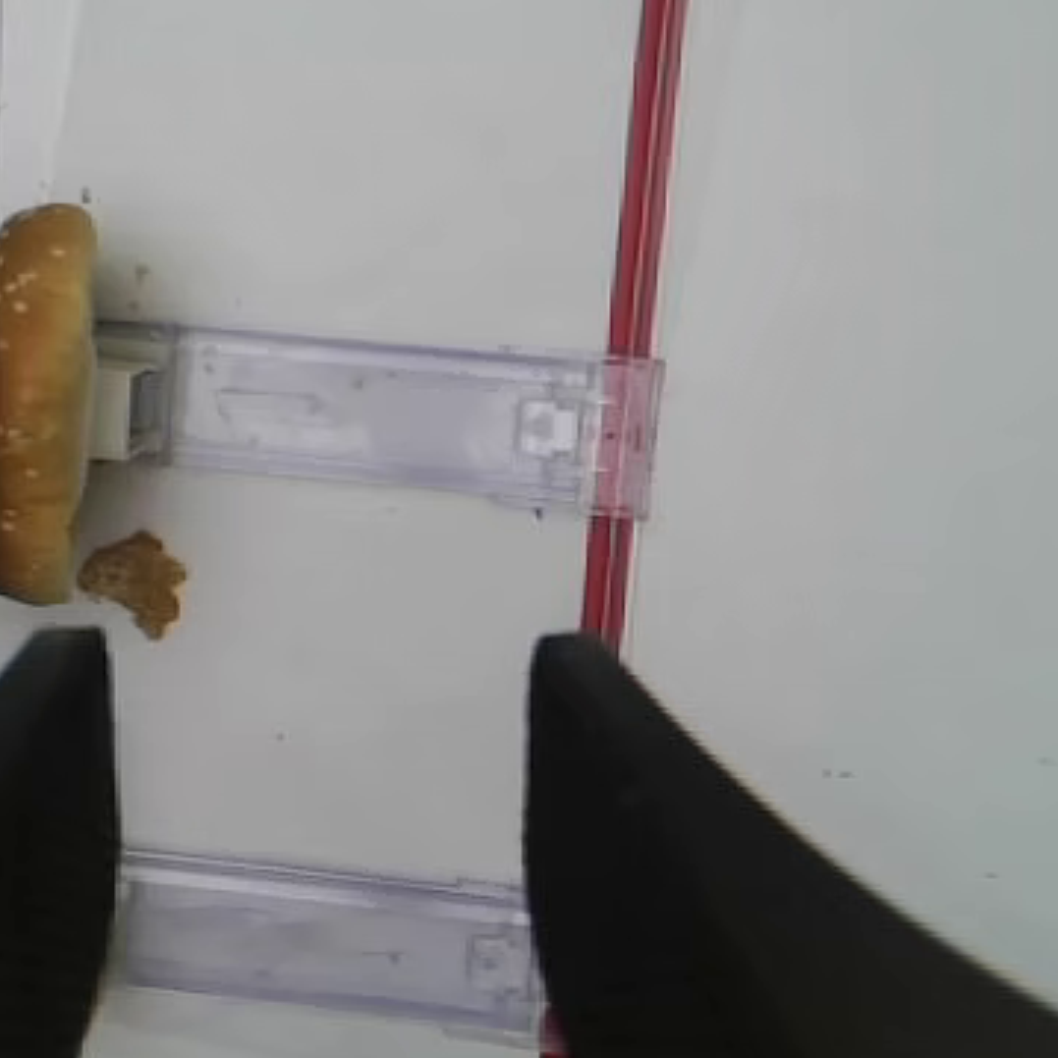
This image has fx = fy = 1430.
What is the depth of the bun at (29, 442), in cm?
28.5
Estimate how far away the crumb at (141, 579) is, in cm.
35.4
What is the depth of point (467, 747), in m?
0.352
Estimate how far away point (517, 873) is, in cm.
35.3
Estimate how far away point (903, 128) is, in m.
0.333
